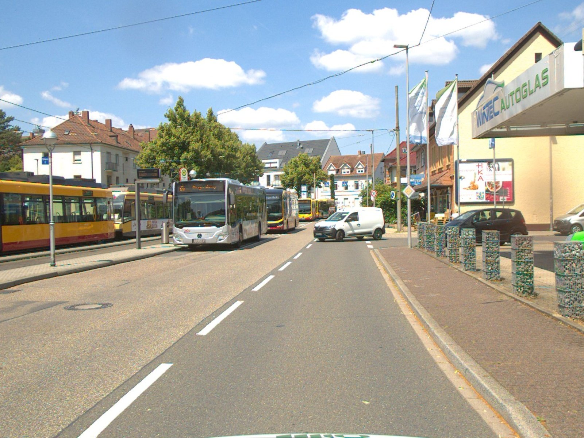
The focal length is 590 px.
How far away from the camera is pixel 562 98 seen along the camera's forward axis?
562 inches

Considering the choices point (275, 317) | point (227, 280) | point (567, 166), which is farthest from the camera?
point (567, 166)

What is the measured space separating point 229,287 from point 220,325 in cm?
420

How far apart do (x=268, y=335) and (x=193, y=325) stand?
3.91 feet

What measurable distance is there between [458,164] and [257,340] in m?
34.8

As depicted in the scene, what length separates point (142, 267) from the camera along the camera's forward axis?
56.3ft

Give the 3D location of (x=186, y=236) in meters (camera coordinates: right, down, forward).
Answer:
(-4.49, 0.71, 25.10)

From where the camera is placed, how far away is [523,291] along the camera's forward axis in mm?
10041

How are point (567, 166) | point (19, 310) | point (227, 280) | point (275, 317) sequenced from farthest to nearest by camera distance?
1. point (567, 166)
2. point (227, 280)
3. point (19, 310)
4. point (275, 317)

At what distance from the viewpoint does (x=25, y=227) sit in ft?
81.6

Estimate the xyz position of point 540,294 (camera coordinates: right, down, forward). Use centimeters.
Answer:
(426, 123, 1012)

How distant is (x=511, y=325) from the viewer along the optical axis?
297 inches

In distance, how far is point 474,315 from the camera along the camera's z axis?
827cm

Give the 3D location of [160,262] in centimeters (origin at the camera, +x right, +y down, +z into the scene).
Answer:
(-425, 134, 1909)

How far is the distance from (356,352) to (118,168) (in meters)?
76.8

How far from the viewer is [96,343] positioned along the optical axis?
689 centimetres

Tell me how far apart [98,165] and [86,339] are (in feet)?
231

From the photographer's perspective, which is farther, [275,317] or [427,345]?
[275,317]

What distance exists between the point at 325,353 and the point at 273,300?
160 inches

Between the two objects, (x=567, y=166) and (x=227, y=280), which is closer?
(x=227, y=280)

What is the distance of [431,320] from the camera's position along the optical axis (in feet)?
26.1

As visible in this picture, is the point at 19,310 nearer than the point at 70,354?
No

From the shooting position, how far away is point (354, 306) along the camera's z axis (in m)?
9.81
